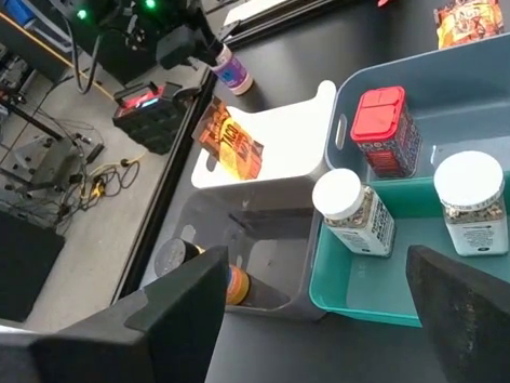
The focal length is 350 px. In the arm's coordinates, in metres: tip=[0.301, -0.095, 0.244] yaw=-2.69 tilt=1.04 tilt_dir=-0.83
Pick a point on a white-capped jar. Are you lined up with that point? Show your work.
White-capped jar: at (470, 177)
Where the gripper would land if lowered vertically: (434, 378)
Gap right in the image ~ 0.066 m
Gap up in the image ~ 0.109 m
Image right, in the arm's axes = (cos(yaw), sin(yaw)) = (cos(-2.69), sin(-2.69)) = (-0.900, -0.436)
Image up, in the arm's axes = (-sin(yaw), cos(yaw)) = (0.436, -0.900)
Move = gap right * image right + gap up * image up = 0.066 * (-0.900, -0.436) + 0.109 * (0.436, -0.900) = (-0.012, -0.127) m
Goal = tip + move = (0.301, -0.095) + (-0.012, -0.127) = (0.289, -0.222) m
Length of the move = sqrt((-0.012)**2 + (-0.127)**2) = 0.128 m
Lined up (within 0.02 m)? 0.128 >= 0.02, so no
